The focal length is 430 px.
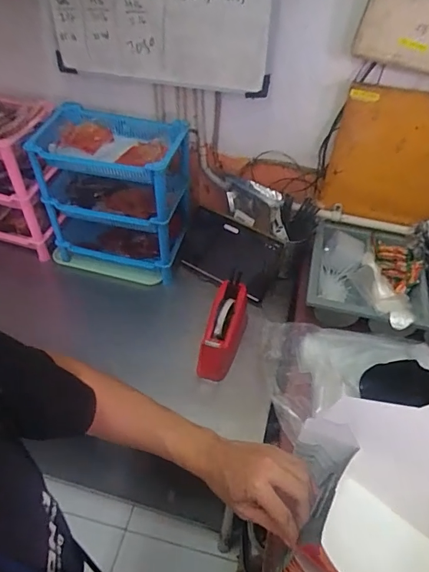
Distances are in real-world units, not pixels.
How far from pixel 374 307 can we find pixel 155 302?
52.5cm

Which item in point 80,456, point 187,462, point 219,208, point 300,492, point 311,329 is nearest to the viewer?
point 300,492

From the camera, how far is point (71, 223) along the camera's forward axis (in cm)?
117.4

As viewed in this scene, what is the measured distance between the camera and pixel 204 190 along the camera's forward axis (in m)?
1.151

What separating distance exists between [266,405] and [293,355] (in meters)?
0.123

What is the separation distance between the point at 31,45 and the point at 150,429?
1.058 m

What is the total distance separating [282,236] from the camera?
1.057 meters

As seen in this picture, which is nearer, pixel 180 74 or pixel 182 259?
pixel 180 74

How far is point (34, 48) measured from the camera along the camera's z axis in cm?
110.5

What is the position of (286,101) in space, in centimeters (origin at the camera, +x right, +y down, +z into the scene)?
(16.4, -41.7, 97.4)

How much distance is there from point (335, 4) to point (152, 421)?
79.1 cm

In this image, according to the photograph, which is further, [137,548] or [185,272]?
[137,548]

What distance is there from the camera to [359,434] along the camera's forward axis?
479 millimetres

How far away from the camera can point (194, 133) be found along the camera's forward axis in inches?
43.24

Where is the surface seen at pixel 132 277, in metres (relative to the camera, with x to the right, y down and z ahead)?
(-0.211, -0.022, 1.113)

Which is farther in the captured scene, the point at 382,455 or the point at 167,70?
the point at 167,70

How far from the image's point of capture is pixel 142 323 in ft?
3.561

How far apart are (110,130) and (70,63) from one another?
7.39 inches

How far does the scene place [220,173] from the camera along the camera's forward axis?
3.646 ft

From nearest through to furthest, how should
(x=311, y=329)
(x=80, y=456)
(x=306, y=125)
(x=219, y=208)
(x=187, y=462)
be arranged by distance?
(x=187, y=462) → (x=311, y=329) → (x=306, y=125) → (x=219, y=208) → (x=80, y=456)

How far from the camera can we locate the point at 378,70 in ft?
2.780

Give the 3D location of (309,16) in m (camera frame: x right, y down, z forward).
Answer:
(0.178, -0.504, 0.806)

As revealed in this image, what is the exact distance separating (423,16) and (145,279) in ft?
2.591
